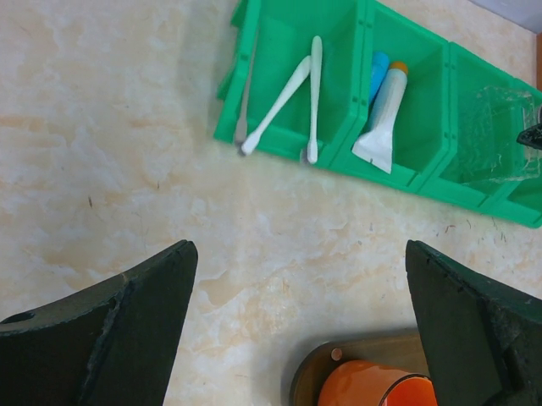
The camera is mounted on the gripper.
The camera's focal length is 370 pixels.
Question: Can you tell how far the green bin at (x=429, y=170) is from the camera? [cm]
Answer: Around 39.7 cm.

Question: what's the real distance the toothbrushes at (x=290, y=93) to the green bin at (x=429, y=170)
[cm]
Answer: Around 17.6 cm.

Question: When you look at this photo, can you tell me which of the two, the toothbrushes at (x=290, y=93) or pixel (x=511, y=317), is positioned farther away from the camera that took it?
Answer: The toothbrushes at (x=290, y=93).

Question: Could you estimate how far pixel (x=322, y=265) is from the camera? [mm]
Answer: Around 390 mm.

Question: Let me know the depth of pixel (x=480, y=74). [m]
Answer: Around 0.431 m.

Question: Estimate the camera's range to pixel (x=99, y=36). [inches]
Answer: Around 13.5 in.

